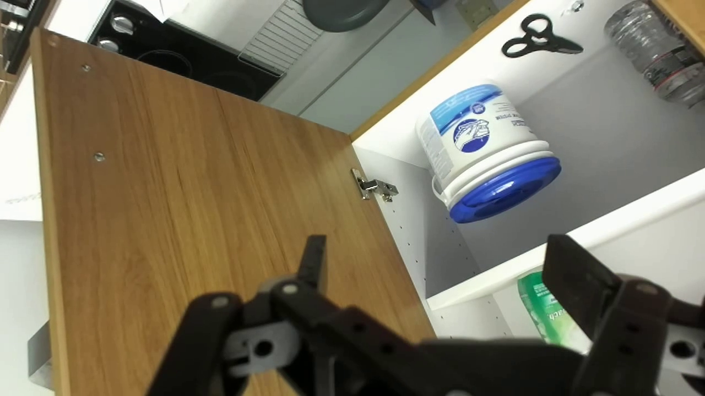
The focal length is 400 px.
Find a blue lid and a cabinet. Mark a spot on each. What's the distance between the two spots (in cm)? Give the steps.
Blue lid: at (506, 192), depth ≈ 63.4 cm
Cabinet: at (595, 143), depth ≈ 75.4 cm
Gap across the image ≈ 22.9 cm
Depth gap = 75.4 - 63.4 = 12.0 cm
Straight-line distance = √(gap across the image² + depth gap²) = √(22.9² + 12.0²) = 25.9 cm
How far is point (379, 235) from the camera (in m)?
0.620
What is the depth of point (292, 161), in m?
0.543
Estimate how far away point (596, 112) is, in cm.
75.3
